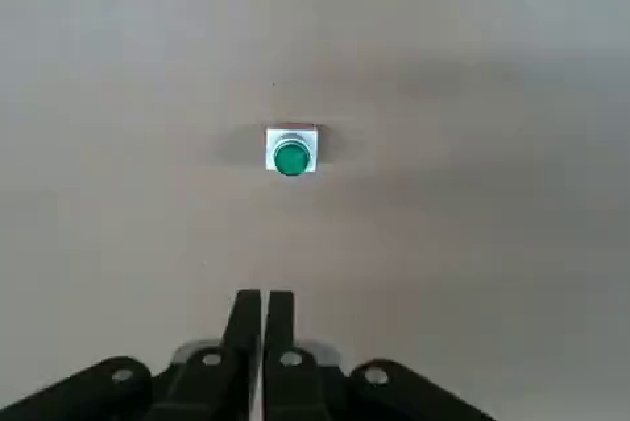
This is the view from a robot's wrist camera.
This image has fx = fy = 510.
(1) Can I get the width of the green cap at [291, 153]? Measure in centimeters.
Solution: 2.4 centimeters
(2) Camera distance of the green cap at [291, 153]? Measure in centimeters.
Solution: 34.2 centimeters
